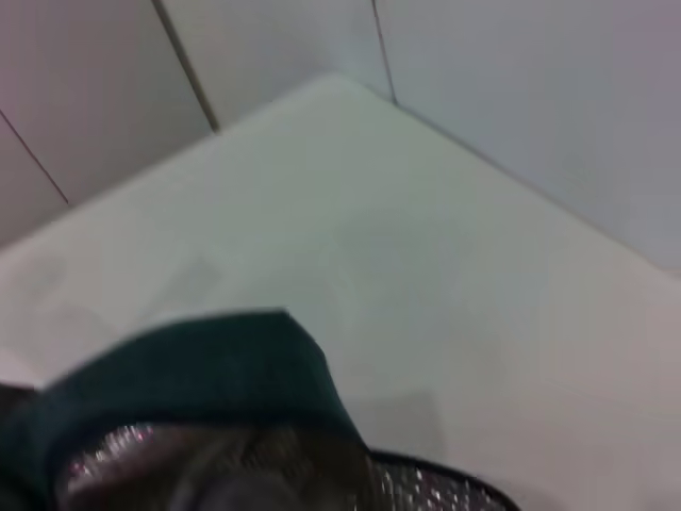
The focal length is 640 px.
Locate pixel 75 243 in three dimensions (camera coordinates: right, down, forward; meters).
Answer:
(-0.273, -0.015, 0.651)

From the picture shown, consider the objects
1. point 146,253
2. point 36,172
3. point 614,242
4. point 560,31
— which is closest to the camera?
point 560,31

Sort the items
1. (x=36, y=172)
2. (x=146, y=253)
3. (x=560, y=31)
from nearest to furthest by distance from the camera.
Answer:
(x=560, y=31) → (x=146, y=253) → (x=36, y=172)

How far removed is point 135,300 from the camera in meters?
0.56

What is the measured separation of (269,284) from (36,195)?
1050 millimetres

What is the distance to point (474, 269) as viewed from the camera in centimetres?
49.6

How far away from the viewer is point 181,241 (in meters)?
0.61

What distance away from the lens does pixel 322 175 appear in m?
0.62

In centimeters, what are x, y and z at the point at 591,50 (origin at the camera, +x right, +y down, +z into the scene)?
(14.8, -12.6, 39.6)

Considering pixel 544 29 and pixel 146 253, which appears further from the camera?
pixel 146 253

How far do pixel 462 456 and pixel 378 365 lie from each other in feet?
0.29

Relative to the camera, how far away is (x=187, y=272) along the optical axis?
1.870ft

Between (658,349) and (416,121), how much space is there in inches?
12.40

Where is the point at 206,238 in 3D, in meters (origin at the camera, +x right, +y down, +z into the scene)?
(-0.131, -0.018, 0.601)

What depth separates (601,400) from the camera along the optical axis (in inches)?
15.81

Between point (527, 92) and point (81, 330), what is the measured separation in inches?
16.21

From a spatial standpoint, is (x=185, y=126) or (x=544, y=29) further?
(x=185, y=126)

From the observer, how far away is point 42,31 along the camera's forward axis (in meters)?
1.19

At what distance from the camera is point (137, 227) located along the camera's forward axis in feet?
2.11

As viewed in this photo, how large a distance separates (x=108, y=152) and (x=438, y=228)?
3.482ft

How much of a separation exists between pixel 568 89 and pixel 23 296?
51.0 centimetres

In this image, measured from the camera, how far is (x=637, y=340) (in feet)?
1.40

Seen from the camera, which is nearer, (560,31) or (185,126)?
(560,31)
